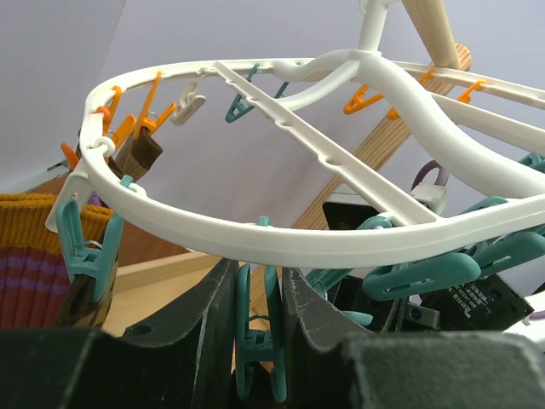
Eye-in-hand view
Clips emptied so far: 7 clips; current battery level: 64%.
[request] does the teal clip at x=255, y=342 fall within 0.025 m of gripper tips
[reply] No
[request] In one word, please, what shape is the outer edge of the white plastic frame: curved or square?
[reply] Curved
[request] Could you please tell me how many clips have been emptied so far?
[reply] So far, 7 clips have been emptied.
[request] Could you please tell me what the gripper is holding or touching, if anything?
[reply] The gripper's black fingers appear to be closed around a teal clip hanging from the white frame.
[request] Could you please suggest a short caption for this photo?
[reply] Gripper at a clip drying hanger
